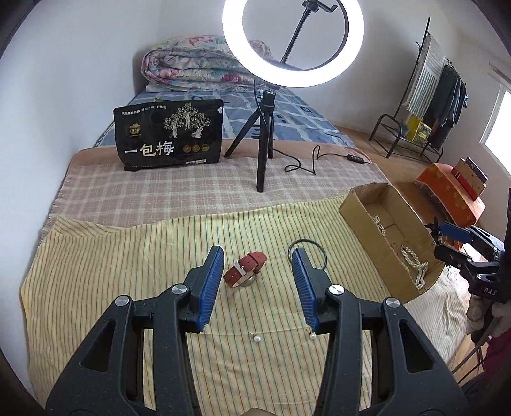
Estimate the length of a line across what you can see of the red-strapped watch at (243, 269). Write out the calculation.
Physical span ≈ 6.4 cm
Edge pixels: (225, 283), (265, 254)
Apparent span = √((265 − 225)² + (283 − 254)²) = 49 px
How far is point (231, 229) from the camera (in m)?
0.322
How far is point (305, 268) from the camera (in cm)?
9.3
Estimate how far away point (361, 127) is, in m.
1.909
